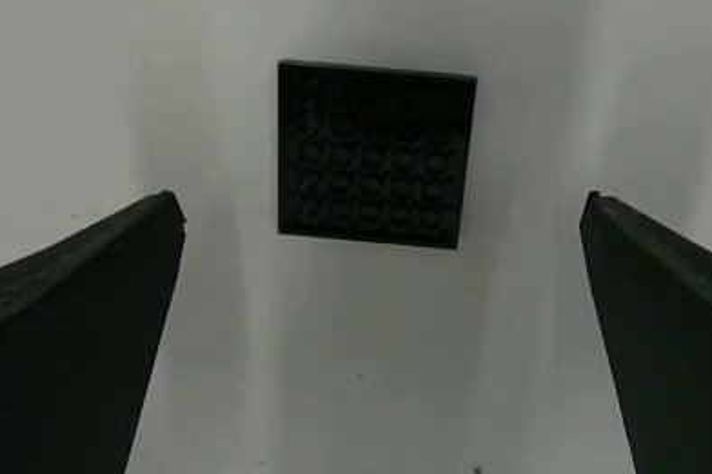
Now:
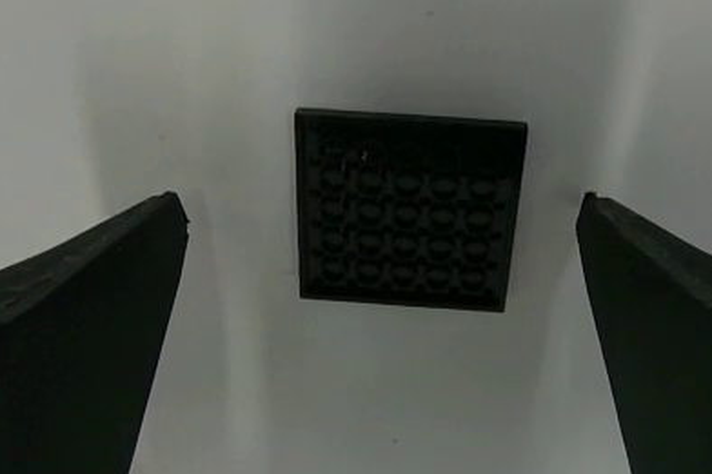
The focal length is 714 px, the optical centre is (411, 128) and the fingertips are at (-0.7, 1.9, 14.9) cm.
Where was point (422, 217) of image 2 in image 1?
[386, 161]
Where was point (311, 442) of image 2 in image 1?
[286, 376]
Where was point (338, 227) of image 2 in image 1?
[314, 169]
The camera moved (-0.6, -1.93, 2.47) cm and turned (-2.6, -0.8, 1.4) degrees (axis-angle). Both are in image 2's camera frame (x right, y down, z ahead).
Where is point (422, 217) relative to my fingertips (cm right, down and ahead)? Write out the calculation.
Same point in image 1: (386, 161)
Lens distortion: small
With the camera's turn undone = (386, 161) rotated by (2.6, 0.8, -1.4) degrees = (396, 129)
Shift in y = 129 - 217 = -88 px
Pixels from centre = 129 - 128 = 1 px
Depth = (focal length · move down - pixels from centre · move ahead) / shift = (714 · (-1.93) - 1 · 2.47) / (-88) = (-1378.02 - 2.47) / (-88) = -1380.49 / (-88) = 15.7 cm
Right of the camera = (x - centre x) · depth / focal length = (422 - 411) · 15.7 / 714 = 0.2 cm
Down from the camera = (y - centre y) · depth / focal length = (217 - 128) · 15.7 / 714 = 2.0 cm
Offset = (right, down, depth) - fingertips = (0.2, 2.0, 15.7) - (-0.7, 1.9, 14.9) = (0.9, 0.1, 0.8) cm
Between the fingers? yes
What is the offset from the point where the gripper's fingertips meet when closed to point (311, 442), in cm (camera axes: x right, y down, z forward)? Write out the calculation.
Same point in image 1: (286, 376)
Lens distortion: small
With the camera's turn undone = (286, 376) rotated by (2.6, 0.8, -1.4) degrees = (304, 343)
Shift in y = 343 - 442 = -99 px
Pixels from centre = 343 - 128 = 215 px
Depth = (focal length · move down - pixels from centre · move ahead) / shift = (714 · (-1.93) - 215 · 2.47) / (-99) = (-1378.02 - 531.05) / (-99) = -1909.07 / (-99) = 19.3 cm
Right of the camera = (x - centre x) · depth / focal length = (311 - 411) · 19.3 / 714 = -2.7 cm
Down from the camera = (y - centre y) · depth / focal length = (442 - 128) · 19.3 / 714 = 8.5 cm
Offset = (right, down, depth) - fingertips = (-2.7, 8.5, 19.3) - (-0.7, 1.9, 14.9) = (-2.0, 6.6, 4.4) cm
Between the fingers? no
